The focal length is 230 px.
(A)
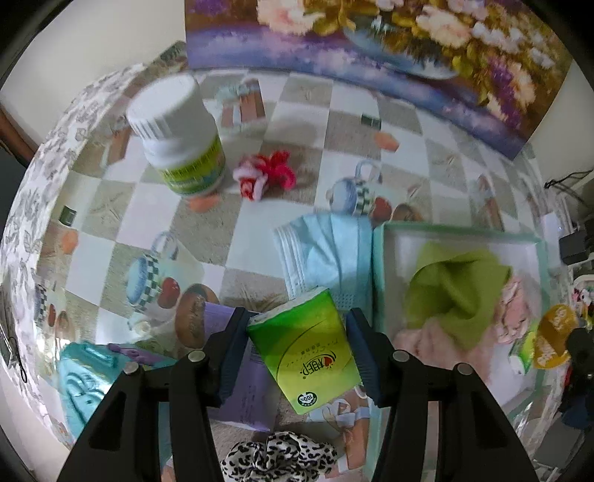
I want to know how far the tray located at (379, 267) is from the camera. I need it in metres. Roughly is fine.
0.16 m
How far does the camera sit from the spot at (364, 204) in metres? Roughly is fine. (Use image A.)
0.20 m
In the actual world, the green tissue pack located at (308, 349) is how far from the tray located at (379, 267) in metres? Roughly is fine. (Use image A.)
0.08 m
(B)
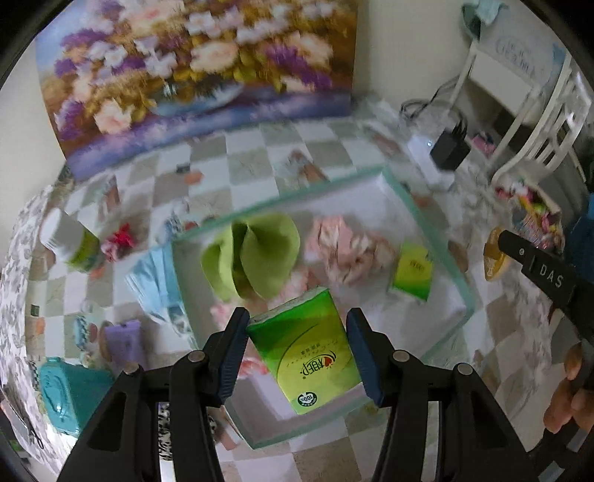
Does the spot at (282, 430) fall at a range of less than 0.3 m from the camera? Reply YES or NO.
YES
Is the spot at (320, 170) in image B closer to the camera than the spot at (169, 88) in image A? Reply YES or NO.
NO
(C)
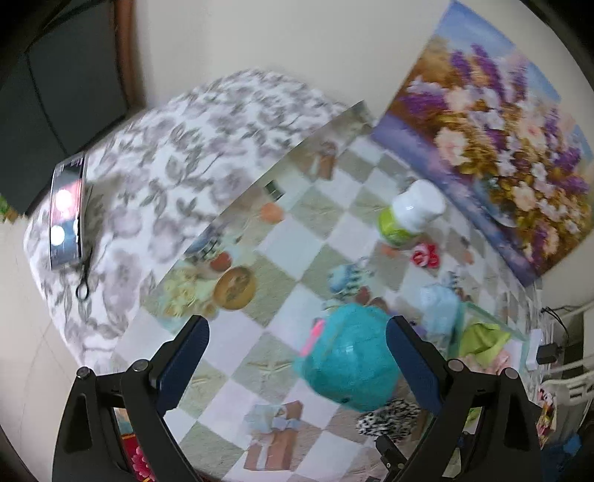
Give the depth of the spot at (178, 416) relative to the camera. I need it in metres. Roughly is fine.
0.17 m
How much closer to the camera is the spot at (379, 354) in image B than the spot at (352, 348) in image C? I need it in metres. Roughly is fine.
0.08 m
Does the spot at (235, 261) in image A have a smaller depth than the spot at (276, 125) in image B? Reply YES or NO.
YES
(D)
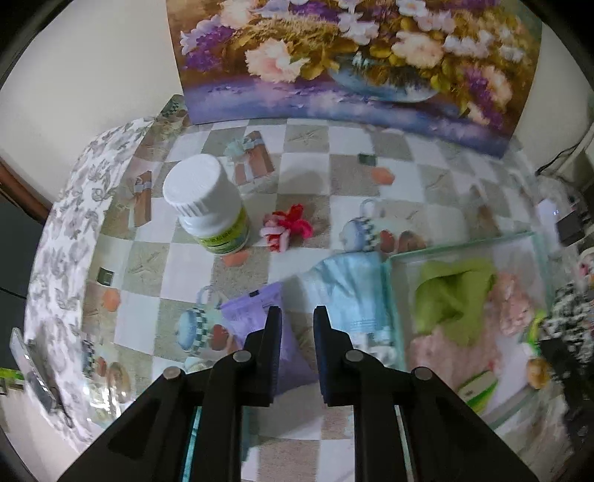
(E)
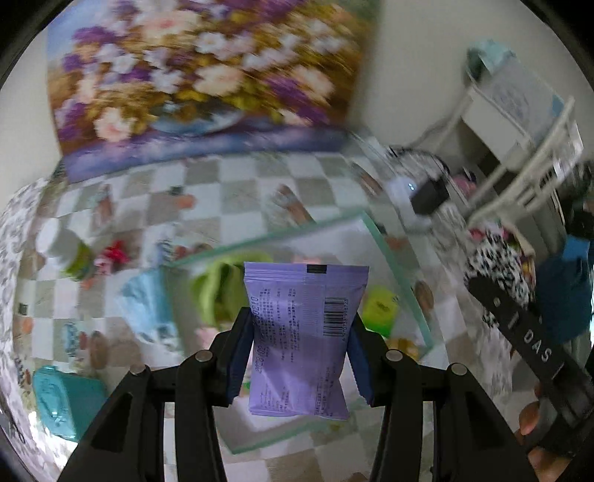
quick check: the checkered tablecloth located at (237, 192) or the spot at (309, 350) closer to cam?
the spot at (309, 350)
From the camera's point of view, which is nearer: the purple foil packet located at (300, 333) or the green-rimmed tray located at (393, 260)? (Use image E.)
the purple foil packet
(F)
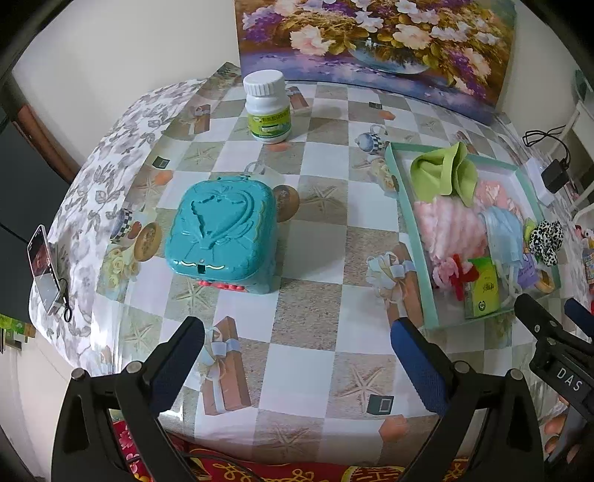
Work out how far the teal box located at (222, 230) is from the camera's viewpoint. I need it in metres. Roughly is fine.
0.15 m
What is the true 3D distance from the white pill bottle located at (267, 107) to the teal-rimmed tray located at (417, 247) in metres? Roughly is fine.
0.24 m
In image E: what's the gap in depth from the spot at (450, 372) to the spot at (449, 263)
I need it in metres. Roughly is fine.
0.31 m
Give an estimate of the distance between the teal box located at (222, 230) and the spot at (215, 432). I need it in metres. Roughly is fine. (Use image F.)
0.20 m
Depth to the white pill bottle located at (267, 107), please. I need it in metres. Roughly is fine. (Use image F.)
0.24 m
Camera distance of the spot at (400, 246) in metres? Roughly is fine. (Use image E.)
0.36 m
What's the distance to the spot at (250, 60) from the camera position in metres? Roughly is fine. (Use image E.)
0.26 m
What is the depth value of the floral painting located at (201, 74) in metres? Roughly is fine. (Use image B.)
0.26 m
